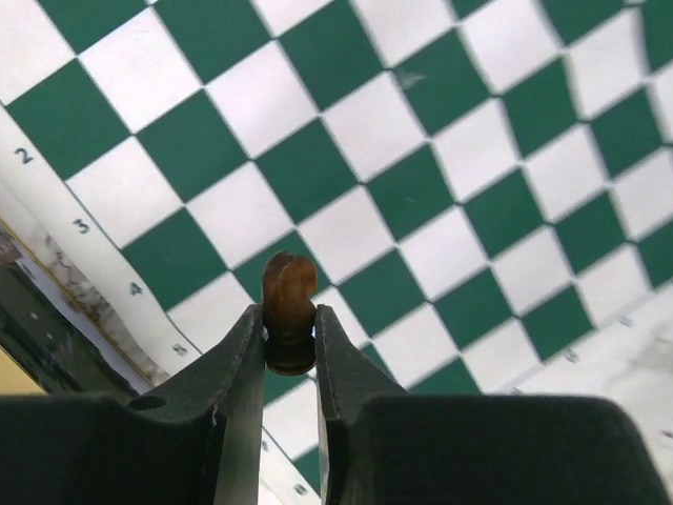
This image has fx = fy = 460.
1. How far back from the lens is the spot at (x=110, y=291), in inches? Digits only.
8.3
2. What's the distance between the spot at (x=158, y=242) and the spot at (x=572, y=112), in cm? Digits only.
21.0
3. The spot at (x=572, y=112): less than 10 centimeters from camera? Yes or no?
no
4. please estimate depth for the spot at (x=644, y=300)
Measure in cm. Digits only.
26.8
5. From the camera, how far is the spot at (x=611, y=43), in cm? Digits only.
22.4
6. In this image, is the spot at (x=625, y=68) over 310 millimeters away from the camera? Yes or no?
no
